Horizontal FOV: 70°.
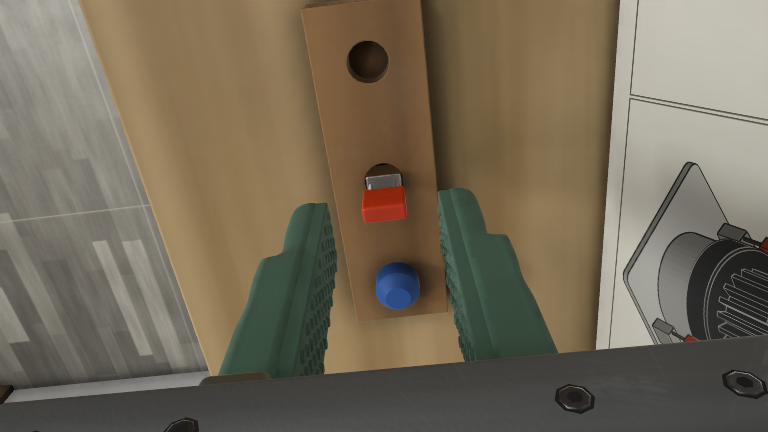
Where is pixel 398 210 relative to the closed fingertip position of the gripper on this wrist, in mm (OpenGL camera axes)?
(4, 5, -19)

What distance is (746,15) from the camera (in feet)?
0.509

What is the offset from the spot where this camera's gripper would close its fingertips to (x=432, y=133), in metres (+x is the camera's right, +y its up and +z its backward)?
(0.017, 0.033, -0.037)

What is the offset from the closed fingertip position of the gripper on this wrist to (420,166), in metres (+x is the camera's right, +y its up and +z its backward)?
(0.013, 0.021, -0.042)

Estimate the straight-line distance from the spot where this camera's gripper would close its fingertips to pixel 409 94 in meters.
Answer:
0.055

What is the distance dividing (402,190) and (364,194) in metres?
0.014

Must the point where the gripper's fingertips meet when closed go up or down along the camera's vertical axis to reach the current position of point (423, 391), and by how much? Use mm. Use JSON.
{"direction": "down", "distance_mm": 20}

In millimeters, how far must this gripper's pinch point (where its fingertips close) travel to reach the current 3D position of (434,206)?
54

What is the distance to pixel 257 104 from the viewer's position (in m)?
0.209

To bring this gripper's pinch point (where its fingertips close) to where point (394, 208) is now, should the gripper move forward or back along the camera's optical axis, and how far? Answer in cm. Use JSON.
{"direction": "forward", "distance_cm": 1.9}

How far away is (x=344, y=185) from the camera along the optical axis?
210 mm

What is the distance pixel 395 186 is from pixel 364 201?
19 mm

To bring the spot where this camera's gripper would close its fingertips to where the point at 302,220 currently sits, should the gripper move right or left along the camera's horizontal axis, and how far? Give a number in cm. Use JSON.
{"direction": "left", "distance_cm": 2.3}

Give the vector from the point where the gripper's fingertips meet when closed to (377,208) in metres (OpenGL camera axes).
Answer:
(-0.003, 0.005, -0.019)

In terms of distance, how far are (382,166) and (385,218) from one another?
0.034m

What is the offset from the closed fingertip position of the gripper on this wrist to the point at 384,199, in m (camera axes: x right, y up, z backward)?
(0.000, 0.008, -0.023)

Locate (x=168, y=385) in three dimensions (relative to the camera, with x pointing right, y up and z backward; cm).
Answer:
(-48.5, -38.1, -122.7)

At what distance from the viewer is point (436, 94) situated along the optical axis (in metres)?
0.208

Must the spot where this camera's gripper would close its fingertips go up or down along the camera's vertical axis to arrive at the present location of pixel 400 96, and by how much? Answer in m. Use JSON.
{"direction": "up", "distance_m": 0.045}

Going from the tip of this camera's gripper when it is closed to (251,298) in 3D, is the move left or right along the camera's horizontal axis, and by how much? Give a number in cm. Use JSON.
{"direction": "left", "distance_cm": 3.0}
